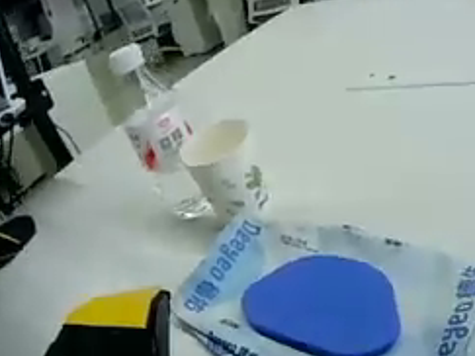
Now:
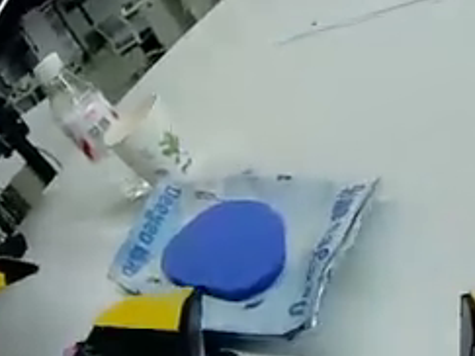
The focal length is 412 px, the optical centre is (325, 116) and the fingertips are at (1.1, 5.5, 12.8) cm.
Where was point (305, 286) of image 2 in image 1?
out of view
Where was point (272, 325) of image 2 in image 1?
out of view
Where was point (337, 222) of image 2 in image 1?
[467, 300]
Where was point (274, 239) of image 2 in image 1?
[386, 305]
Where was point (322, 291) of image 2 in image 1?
out of view
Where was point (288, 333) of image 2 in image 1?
out of view
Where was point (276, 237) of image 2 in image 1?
[388, 303]
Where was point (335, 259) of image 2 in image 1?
[473, 338]
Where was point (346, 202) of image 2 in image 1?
[474, 282]
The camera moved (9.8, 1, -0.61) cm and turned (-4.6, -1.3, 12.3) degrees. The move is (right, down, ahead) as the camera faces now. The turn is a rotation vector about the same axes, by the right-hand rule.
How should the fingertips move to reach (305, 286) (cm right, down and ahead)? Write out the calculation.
In image 1: out of view, so can't triangulate
Estimated depth: about 19.9 cm
Right of the camera: about -1.0 cm
Down from the camera: about 8.7 cm
From the fingertips = (right, down, depth) - fingertips = (-1.0, 8.7, 19.9) - (1.1, 5.5, 12.8) = (-2.1, 3.2, 7.1) cm
Would the fingertips close on that exact spot? no
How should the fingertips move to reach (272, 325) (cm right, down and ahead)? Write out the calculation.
In image 1: out of view, so can't triangulate
Estimated depth: about 18.9 cm
Right of the camera: about -2.7 cm
Down from the camera: about 10.6 cm
From the fingertips = (right, down, depth) - fingertips = (-2.7, 10.6, 18.9) - (1.1, 5.5, 12.8) = (-3.8, 5.1, 6.1) cm
Would the fingertips close on that exact spot? no
